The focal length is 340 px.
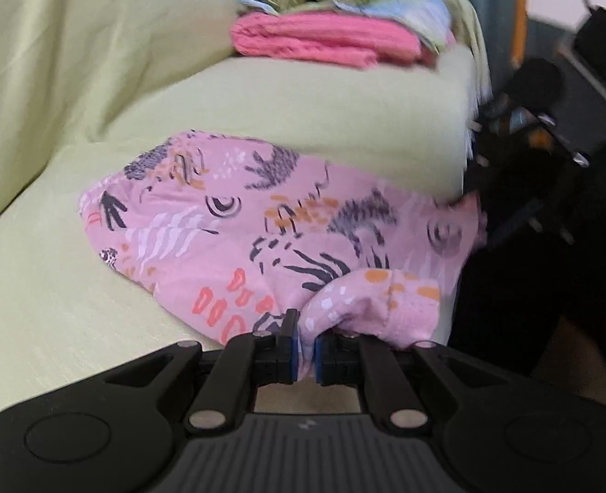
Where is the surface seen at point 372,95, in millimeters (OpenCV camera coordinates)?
(105, -228, 475)

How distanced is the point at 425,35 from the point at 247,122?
1.282 feet

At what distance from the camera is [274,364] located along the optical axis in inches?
3.80

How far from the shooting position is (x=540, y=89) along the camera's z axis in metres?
0.165

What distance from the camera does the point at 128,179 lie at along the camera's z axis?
30.9cm

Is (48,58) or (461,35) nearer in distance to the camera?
(48,58)

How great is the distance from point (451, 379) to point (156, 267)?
225 millimetres

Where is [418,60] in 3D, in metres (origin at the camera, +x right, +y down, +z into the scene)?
(0.231, -0.372, 0.584)

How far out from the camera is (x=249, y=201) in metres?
0.291

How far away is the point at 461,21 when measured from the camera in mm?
768

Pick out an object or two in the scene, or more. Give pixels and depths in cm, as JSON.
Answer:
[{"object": "yellow-green sofa seat", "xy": [33, 307], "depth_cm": 24.6}, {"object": "pink patterned garment", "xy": [262, 224], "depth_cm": 26.7}, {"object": "folded coral-pink cloth", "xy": [322, 40], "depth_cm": 59.3}]

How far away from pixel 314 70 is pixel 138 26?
1.111 ft

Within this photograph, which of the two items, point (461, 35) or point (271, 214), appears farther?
point (461, 35)

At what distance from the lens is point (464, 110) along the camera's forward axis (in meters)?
0.472

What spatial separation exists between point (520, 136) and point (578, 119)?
0.046 meters

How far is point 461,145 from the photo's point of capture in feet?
1.243

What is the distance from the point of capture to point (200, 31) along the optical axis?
58.6 cm

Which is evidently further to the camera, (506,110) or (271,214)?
(271,214)
